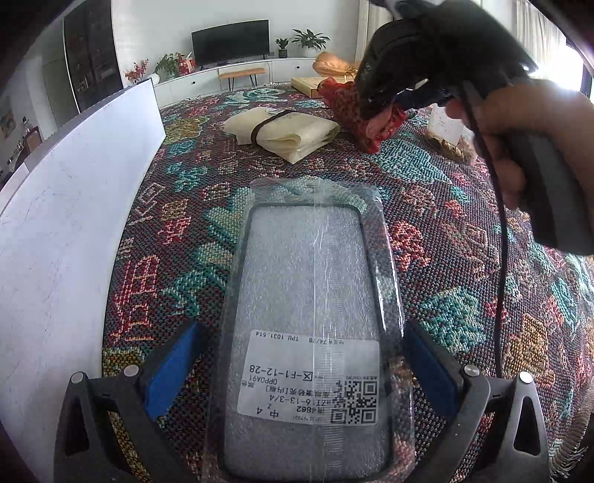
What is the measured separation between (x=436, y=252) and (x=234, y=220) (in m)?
0.144

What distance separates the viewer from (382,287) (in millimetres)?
118

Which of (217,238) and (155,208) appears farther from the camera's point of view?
(155,208)

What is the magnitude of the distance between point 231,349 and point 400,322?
0.279ft

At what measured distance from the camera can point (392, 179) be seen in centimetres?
19.0

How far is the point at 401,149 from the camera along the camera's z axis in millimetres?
225

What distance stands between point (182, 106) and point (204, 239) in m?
0.424

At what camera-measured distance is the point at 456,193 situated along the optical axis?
18.1 centimetres

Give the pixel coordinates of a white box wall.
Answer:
[74, 208]

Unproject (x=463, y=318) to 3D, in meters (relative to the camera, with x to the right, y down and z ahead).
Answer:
(0.100, 0.039, 0.111)

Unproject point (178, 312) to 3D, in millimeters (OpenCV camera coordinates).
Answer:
(-69, 32, 114)

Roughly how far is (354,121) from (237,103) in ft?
0.806

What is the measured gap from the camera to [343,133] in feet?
0.796

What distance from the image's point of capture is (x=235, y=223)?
0.153m

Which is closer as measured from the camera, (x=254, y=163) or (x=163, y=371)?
(x=163, y=371)

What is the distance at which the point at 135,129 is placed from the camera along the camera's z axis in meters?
0.179

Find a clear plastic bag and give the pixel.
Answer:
(316, 297)

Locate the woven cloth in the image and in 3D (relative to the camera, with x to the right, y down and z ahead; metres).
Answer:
(464, 297), at (0.106, 0.027, 0.119)

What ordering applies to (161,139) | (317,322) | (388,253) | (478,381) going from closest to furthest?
(478,381)
(317,322)
(388,253)
(161,139)

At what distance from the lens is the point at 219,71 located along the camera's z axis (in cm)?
179.8
